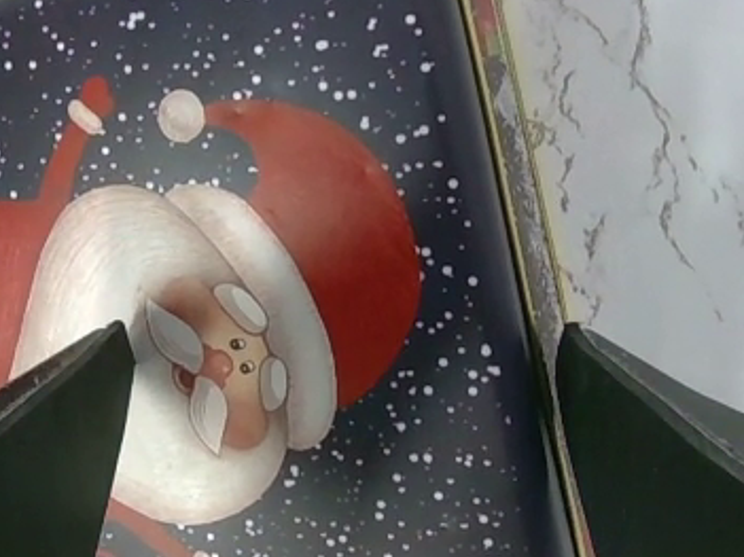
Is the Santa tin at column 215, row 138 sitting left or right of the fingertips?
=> left
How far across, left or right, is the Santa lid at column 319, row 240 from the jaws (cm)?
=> left by 0.3
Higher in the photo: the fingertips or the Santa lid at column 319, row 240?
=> the Santa lid at column 319, row 240
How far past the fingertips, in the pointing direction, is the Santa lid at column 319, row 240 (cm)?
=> 0.9
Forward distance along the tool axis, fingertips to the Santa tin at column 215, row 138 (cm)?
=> 2.4
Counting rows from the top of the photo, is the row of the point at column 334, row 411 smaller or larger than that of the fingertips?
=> larger
